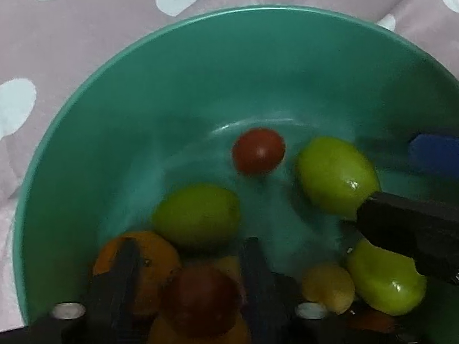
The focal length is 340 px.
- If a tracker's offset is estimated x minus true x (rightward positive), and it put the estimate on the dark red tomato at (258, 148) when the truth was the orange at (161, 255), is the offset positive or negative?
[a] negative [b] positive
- [b]
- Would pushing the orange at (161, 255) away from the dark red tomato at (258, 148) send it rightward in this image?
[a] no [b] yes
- [a]
